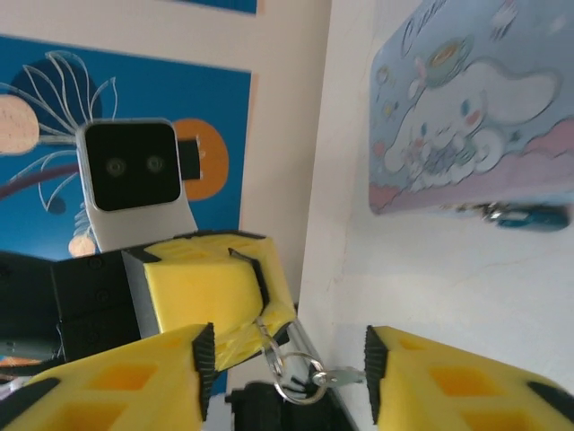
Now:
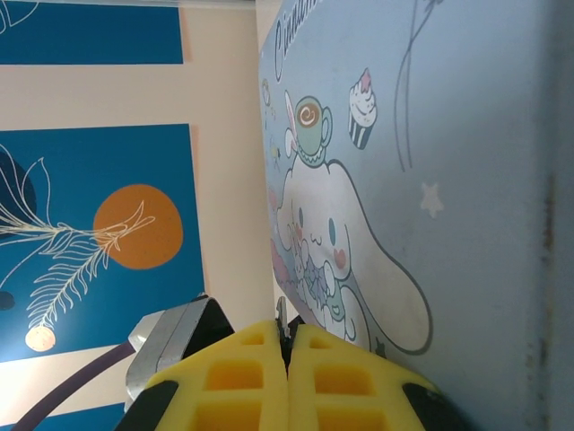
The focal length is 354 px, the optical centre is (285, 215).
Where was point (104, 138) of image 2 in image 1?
[173, 71]
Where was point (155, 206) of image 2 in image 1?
[207, 142]
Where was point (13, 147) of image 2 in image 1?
[90, 64]
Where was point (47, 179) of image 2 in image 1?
[115, 97]
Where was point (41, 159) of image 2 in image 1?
[113, 78]
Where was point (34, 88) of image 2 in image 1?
[120, 13]
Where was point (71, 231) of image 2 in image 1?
hidden
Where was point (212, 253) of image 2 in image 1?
[250, 197]
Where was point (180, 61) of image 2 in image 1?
[253, 12]
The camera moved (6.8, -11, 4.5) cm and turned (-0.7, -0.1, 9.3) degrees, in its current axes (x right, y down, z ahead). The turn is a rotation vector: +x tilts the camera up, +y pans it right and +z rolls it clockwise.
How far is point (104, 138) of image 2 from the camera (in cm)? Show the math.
In image 1: (173, 71)
Lens distortion: small
Corrected for the turn = (173, 71) rotated by (0.7, 0.1, -9.3) degrees = (151, 86)
Disparity in y = 86 − 138 = -52 px
Pixels from centre = 86 − 215 = -129 px
Depth = (focal length × move down − pixels from centre × move ahead) ÷ disparity = (354 × (-11) − (-129) × 4.5) ÷ (-52) = (-3894 − (-580.5)) ÷ (-52) = -3313.5 ÷ (-52) = 63.7 cm
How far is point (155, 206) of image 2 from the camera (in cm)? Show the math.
In image 1: (207, 142)
Lens distortion: small
Corrected for the turn = (207, 142) rotated by (0.7, 0.1, -9.3) degrees = (196, 151)
Disparity in y = 151 − 206 = -55 px
Pixels from centre = 151 − 215 = -64 px
Depth = (focal length × move down − pixels from centre × move ahead) ÷ disparity = (354 × (-11) − (-64) × 4.5) ÷ (-55) = (-3894 − (-288)) ÷ (-55) = -3606 ÷ (-55) = 65.6 cm
